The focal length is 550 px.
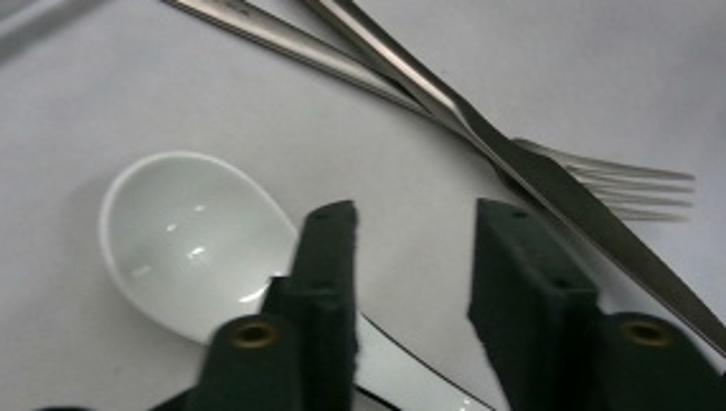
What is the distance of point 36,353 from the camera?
13.2 cm

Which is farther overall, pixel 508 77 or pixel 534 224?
pixel 508 77

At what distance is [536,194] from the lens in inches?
6.72

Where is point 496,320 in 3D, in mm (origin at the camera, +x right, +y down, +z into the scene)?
(22, 19, 91)

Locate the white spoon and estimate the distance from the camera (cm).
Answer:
(199, 247), 13.9 cm

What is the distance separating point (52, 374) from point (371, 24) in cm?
13.7

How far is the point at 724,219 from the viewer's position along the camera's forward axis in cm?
21.3

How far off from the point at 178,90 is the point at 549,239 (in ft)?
0.40

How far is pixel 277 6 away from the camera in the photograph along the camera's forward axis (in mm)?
188

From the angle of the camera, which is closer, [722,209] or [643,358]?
[643,358]

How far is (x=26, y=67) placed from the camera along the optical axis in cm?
15.6

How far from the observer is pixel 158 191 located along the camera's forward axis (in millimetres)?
133

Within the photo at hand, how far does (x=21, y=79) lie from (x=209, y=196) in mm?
67

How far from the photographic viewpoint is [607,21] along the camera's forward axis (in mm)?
234

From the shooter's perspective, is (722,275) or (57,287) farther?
(722,275)

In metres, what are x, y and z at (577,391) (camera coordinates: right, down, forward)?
(0.030, 0.026, 0.075)

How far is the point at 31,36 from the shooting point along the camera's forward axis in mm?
159
